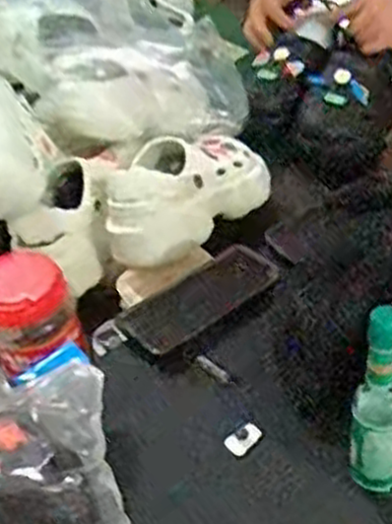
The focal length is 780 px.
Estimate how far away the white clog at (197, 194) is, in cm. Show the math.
Edges: (112, 258), (263, 159)
Actual size: about 21.1 cm
Size in the image = sqrt((263 - 112)^2 + (258 - 159)^2) = 181 px
Distance = focal length * actual size / size in the image = 780 * 21.1 / 181 = 90.9 cm
